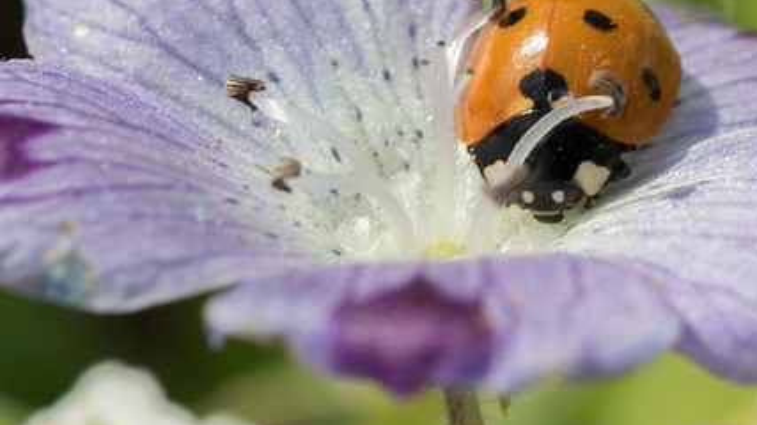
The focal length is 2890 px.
pixel (655, 91) depth value: 0.076 m
the flower petal @ (458, 319) depth value: 0.065 m
pixel (422, 206) depth value: 0.078 m
pixel (646, 115) depth value: 0.076 m
